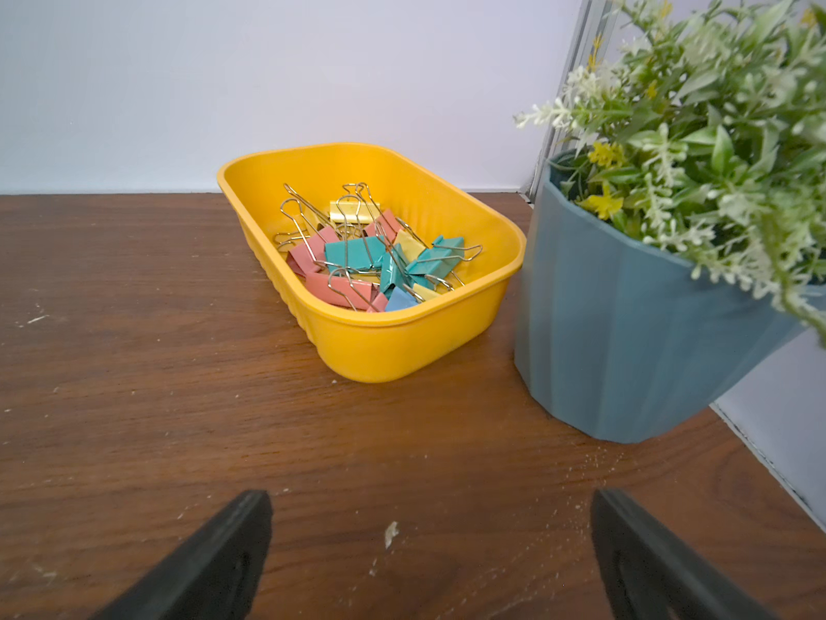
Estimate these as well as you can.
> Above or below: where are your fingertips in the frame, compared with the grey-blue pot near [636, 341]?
The fingertips appear below the grey-blue pot near [636, 341] in the frame.
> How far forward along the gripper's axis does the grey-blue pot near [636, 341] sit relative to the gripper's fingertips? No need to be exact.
Looks like 0.07 meters.
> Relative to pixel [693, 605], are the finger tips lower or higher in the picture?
The finger tips are higher in the picture.
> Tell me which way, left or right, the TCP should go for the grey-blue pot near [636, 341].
That's right.
